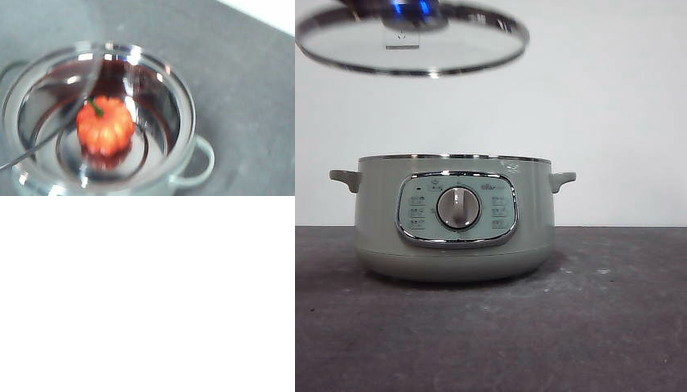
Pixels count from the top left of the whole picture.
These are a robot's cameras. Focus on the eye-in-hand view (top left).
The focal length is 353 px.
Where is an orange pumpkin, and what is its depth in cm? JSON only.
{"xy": [106, 124], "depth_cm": 45.3}
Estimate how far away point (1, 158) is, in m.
0.542
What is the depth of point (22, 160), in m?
0.403
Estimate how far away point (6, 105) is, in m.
0.435
